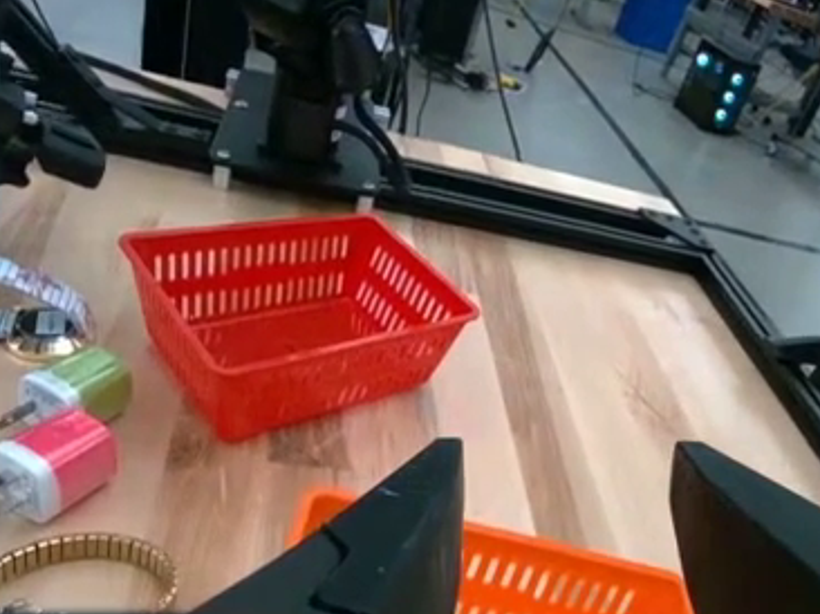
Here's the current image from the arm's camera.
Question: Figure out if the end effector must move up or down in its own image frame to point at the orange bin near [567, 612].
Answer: down

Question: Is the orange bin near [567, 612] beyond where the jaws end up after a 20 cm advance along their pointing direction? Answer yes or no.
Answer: No.

